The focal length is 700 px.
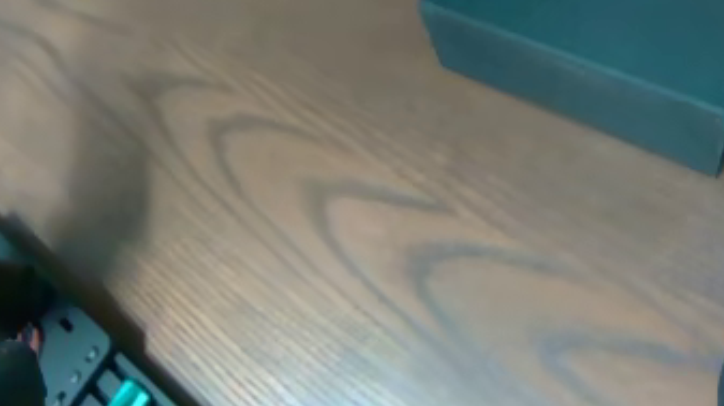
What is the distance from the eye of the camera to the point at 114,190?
58.2 centimetres

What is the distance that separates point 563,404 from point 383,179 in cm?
19.0

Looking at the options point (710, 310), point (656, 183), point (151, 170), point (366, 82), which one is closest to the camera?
point (710, 310)

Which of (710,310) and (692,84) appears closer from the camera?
(692,84)

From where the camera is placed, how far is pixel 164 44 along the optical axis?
2.053 ft

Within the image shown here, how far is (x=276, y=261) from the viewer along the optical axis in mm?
506

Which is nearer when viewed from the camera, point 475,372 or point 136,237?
point 475,372

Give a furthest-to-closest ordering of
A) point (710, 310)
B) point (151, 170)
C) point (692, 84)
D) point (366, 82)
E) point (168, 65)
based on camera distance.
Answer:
1. point (168, 65)
2. point (151, 170)
3. point (366, 82)
4. point (710, 310)
5. point (692, 84)

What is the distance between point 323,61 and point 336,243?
15.6 cm

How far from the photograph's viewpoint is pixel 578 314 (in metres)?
0.424

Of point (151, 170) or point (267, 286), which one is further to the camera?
point (151, 170)

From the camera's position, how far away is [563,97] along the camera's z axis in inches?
17.56

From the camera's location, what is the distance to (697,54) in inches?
14.58

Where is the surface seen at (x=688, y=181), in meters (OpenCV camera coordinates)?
(0.203, -0.014, 0.429)

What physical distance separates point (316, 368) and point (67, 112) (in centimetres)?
34.9

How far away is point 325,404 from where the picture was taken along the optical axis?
0.457m

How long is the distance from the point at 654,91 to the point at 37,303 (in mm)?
452

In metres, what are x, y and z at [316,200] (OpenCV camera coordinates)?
(-0.033, -0.002, 0.513)

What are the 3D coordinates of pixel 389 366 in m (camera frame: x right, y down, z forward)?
(0.018, 0.102, 0.451)

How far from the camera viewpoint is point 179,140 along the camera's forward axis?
57.7 centimetres

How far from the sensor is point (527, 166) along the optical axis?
0.467m

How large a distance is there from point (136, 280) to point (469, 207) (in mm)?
260

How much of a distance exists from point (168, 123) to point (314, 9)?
0.157 m
